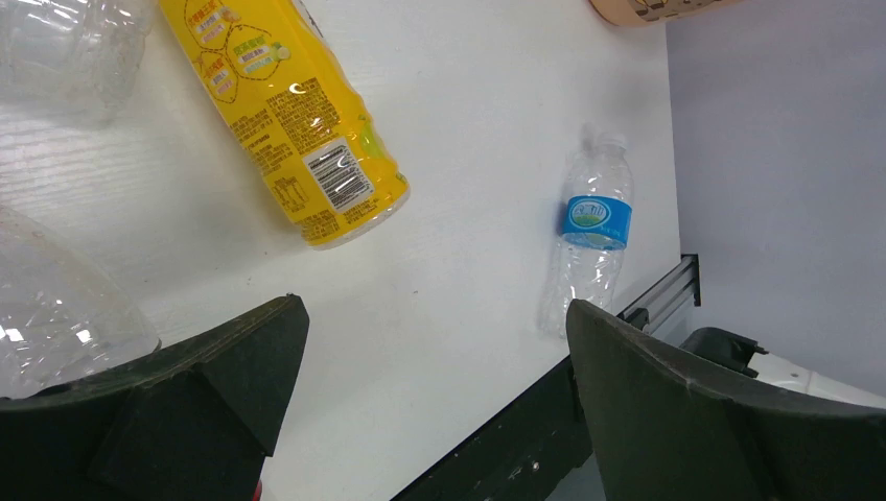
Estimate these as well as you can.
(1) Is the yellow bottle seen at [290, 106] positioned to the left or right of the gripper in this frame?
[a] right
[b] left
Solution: [b] left
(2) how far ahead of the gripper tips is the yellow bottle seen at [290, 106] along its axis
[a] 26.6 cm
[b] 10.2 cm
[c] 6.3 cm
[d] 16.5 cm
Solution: [b] 10.2 cm
